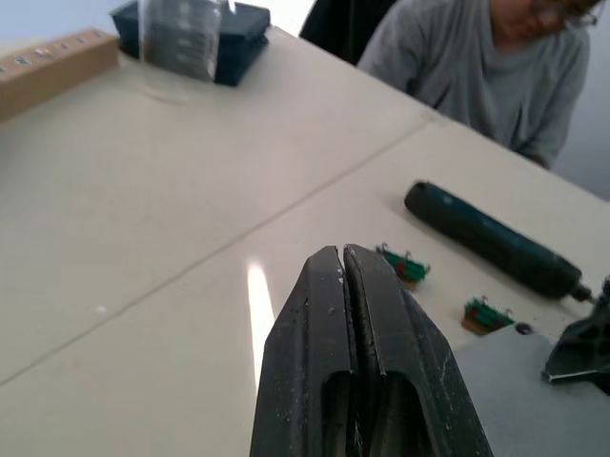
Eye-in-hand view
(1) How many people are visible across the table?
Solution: One
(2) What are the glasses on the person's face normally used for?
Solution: Helping someone see clearly
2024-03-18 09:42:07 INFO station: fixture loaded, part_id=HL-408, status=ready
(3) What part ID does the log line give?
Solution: HL-408
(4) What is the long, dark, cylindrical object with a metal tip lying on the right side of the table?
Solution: An electric screwdriver
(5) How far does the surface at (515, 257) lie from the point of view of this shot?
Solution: 34.8 cm.
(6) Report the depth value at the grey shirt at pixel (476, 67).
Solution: 81.5 cm.
